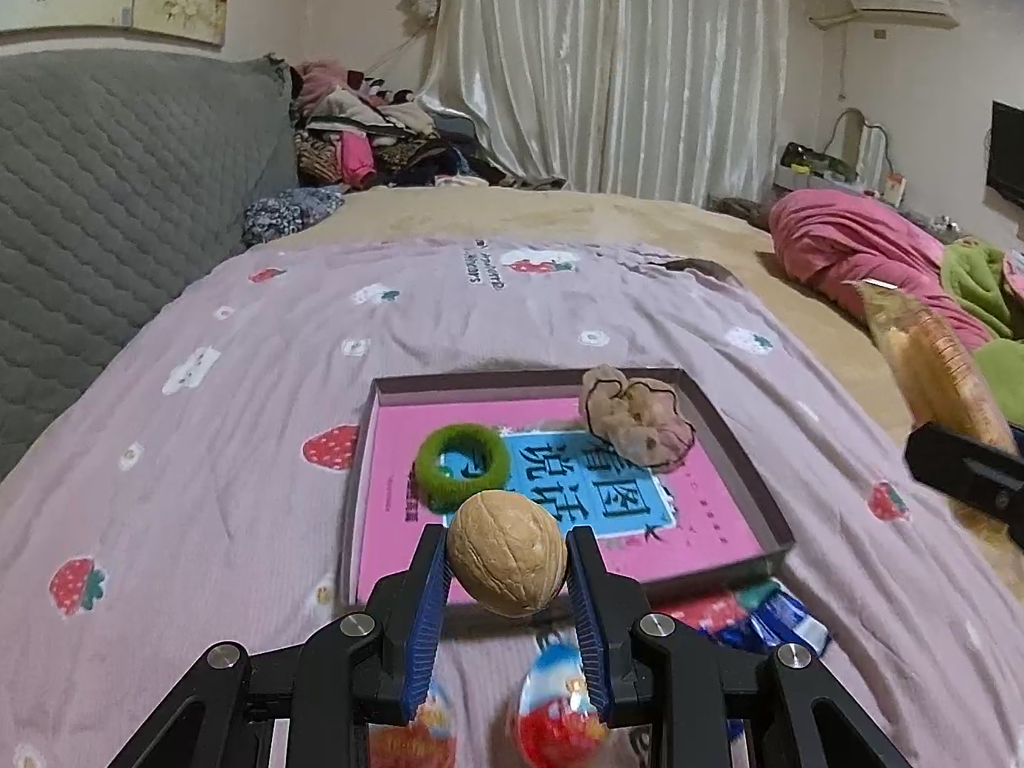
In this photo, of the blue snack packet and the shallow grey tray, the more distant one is the shallow grey tray.
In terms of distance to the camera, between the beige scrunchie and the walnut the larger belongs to the beige scrunchie.
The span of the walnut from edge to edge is 3.2 cm.
